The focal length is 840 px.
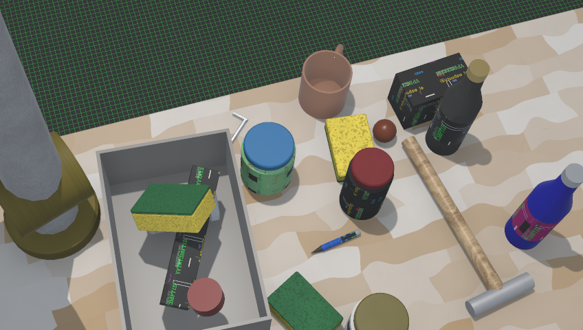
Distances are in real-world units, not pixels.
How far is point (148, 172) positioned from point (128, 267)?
0.153m

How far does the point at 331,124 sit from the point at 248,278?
29.3 cm

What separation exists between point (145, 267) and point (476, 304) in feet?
1.669

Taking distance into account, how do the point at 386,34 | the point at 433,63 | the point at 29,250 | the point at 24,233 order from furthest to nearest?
1. the point at 386,34
2. the point at 433,63
3. the point at 29,250
4. the point at 24,233

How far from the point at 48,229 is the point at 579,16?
3.323 feet

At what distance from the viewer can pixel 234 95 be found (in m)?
1.434

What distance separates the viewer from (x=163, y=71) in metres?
2.450

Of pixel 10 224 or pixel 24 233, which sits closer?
pixel 24 233

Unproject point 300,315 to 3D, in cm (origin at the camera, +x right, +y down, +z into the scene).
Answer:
(1.4, 22.3, 124.4)

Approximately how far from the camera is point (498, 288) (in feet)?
4.240

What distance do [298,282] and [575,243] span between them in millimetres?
461

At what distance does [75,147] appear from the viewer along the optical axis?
1372mm

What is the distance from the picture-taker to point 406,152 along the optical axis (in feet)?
4.625

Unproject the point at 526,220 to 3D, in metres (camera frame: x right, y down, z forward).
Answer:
(0.355, 0.084, 1.273)

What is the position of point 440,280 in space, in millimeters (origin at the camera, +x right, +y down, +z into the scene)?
(233, 180, 1318)

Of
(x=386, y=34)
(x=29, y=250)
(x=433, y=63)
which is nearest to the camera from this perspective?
(x=29, y=250)

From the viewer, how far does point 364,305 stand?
3.892ft

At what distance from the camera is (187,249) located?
1.217 meters

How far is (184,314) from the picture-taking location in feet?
4.149

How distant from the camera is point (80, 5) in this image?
252.7 cm

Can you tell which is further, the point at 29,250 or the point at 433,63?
the point at 433,63

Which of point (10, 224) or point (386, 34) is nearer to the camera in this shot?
point (10, 224)

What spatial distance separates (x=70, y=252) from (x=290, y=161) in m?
0.362
